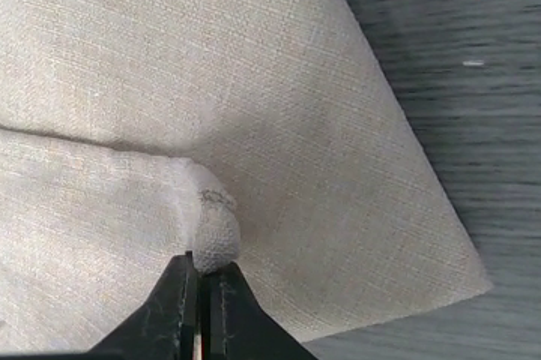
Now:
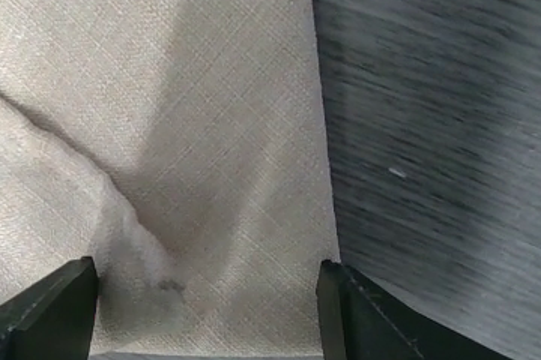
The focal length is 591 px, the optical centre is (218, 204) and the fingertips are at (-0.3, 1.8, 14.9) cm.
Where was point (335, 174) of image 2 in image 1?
[413, 93]
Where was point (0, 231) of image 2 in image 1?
[112, 259]
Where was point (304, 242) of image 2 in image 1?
[396, 171]
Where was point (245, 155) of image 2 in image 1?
[303, 104]
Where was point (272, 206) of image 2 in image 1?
[348, 142]
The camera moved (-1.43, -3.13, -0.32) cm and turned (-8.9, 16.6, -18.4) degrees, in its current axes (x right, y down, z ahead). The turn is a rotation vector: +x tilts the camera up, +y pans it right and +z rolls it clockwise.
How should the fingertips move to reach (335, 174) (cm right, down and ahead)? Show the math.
Match in image 1: (413, 93)
Lens distortion: small
Corrected for the turn = (413, 93) rotated by (8.9, -16.6, 18.4) degrees = (279, 45)
Shift in y = 45 − 174 = -129 px
Pixels from centre = 45 − 204 = -159 px
Depth = (focal length × move down − pixels from centre × move ahead) ÷ shift = (591 × (-3.13) − (-159) × (-0.32)) ÷ (-129) = (-1849.83 − 50.88) ÷ (-129) = -1900.71 ÷ (-129) = 14.7 cm
Right of the camera = (x − centre x) × depth ÷ focal length = (335 − 218) × 14.7 ÷ 591 = 2.9 cm
Down from the camera = (y − centre y) × depth ÷ focal length = (174 − 204) × 14.7 ÷ 591 = -0.7 cm
From the fingertips = (right, down, depth) − fingertips = (2.9, -0.7, 14.7) − (-0.3, 1.8, 14.9) = (3.2, -2.5, -0.2) cm
Between the fingers? no
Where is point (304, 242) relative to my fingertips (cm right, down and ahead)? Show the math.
Match in image 1: (396, 171)
Lens distortion: small
Corrected for the turn = (396, 171) rotated by (8.9, -16.6, 18.4) degrees = (239, 112)
Shift in y = 112 − 242 = -130 px
Pixels from centre = 112 − 204 = -92 px
Depth = (focal length × move down − pixels from centre × move ahead) ÷ shift = (591 × (-3.13) − (-92) × (-0.32)) ÷ (-130) = (-1849.83 − 29.44) ÷ (-130) = -1879.27 ÷ (-130) = 14.5 cm
Right of the camera = (x − centre x) × depth ÷ focal length = (304 − 218) × 14.5 ÷ 591 = 2.1 cm
Down from the camera = (y − centre y) × depth ÷ focal length = (242 − 204) × 14.5 ÷ 591 = 0.9 cm
From the fingertips = (right, down, depth) − fingertips = (2.1, 0.9, 14.5) − (-0.3, 1.8, 14.9) = (2.4, -0.9, -0.4) cm
Between the fingers? maybe
